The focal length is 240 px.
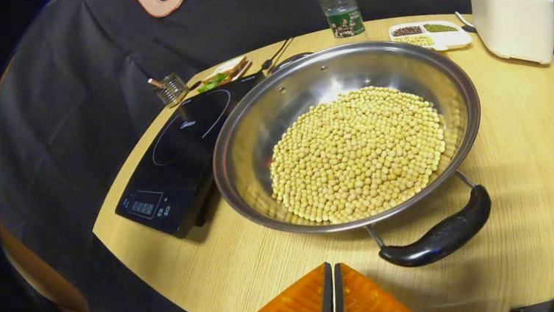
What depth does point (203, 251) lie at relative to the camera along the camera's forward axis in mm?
261

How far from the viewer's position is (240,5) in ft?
2.160

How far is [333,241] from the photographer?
19.3 centimetres

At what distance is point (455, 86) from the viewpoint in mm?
165

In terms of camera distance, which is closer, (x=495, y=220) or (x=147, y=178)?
(x=495, y=220)

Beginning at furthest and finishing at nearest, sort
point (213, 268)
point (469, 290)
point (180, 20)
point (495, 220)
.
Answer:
1. point (180, 20)
2. point (213, 268)
3. point (495, 220)
4. point (469, 290)

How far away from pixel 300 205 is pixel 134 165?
1.810ft

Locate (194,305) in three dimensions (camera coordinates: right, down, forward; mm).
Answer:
(-110, 192, 213)

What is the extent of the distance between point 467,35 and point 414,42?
119mm

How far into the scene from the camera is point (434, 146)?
187mm

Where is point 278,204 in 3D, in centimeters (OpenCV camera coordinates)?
(0.0, 5.4, 22.9)

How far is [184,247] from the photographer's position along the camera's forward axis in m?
0.282

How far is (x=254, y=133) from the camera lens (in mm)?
291

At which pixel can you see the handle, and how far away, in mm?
(441, 239), 94 mm

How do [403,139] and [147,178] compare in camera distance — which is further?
[147,178]

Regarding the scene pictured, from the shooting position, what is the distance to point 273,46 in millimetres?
708

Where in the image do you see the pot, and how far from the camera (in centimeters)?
[345,134], 25.6 centimeters

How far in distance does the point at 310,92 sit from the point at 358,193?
0.586ft

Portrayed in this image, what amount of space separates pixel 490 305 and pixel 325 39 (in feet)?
2.222
